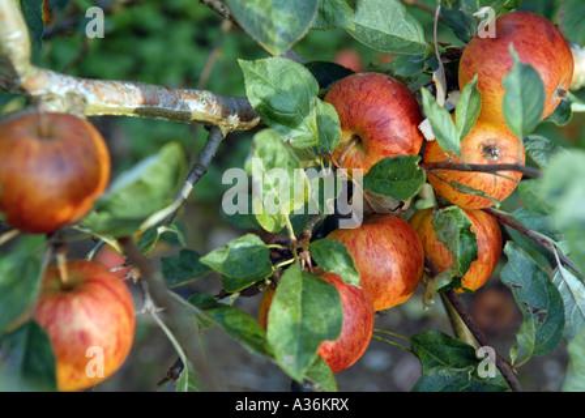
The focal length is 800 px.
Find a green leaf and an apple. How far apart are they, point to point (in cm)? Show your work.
Green leaf: pixel (533, 302), depth ≈ 55.3 cm
Apple: pixel (85, 323), depth ≈ 44.3 cm
Difference in the image plane ≈ 28.1 cm
Depth difference = 55.3 - 44.3 = 11.0 cm
Distance = √(difference in the image plane² + depth difference²) = √(28.1² + 11.0²) = 30.2 cm
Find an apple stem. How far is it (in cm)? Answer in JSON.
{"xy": [63, 268], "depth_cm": 44.6}
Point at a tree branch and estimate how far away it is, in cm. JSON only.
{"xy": [474, 328], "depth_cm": 57.5}
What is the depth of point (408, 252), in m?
0.570
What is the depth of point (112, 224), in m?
0.436
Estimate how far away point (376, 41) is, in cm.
58.3
